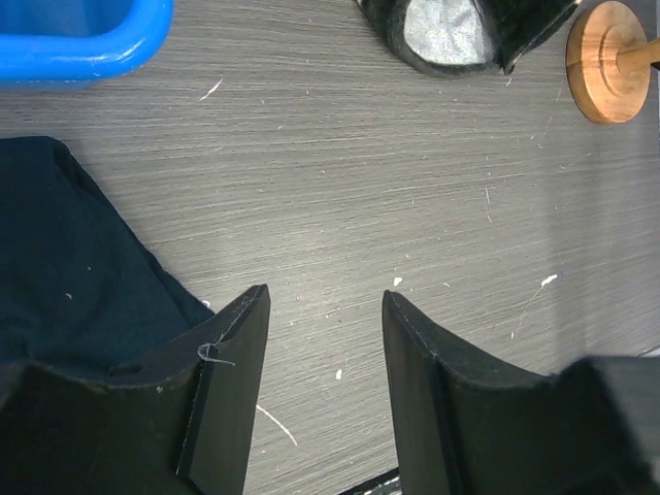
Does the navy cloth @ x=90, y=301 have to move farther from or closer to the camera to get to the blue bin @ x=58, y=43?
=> closer
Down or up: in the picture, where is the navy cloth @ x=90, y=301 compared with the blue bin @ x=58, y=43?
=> down
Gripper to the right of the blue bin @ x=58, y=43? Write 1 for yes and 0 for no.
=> 1
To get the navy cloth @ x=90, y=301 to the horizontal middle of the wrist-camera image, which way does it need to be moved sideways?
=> right
